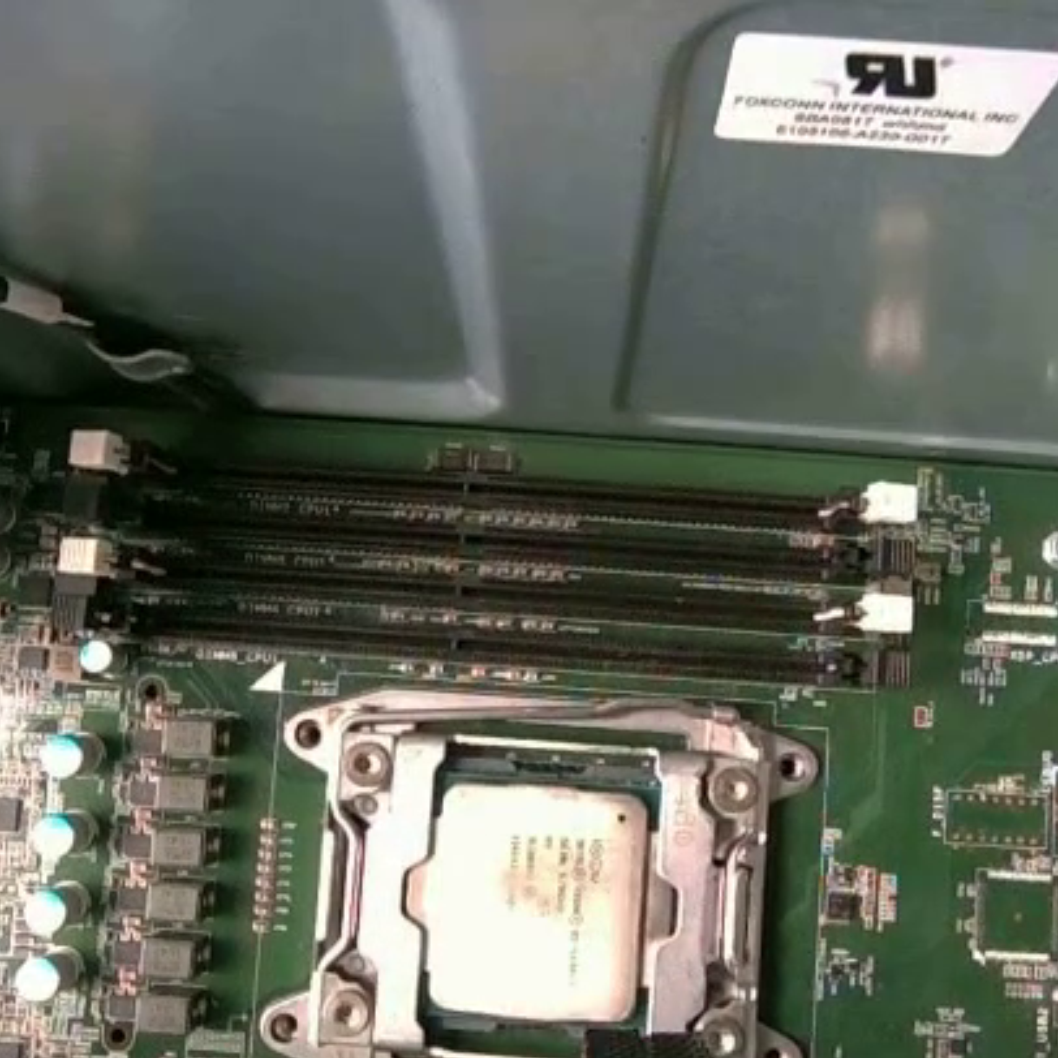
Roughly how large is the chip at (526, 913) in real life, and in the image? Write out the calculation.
Real size ≈ 4.2 cm
Endpoints: (519, 1020), (535, 788)
Size in pixels = √((535 − 519)² + (1020 − 788)²) = 233 px
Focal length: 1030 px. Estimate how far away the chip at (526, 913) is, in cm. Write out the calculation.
Depth = focal length × real size ÷ size in pixels = 1030 × 4.2 ÷ 233 = 18.6 cm
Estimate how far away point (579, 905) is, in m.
0.190
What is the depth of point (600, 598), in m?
0.199
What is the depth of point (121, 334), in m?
0.182
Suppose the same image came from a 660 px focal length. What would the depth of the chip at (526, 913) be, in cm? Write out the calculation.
Depth = focal length × real size ÷ size in pixels = 660 × 4.2 ÷ 233 = 11.9 cm
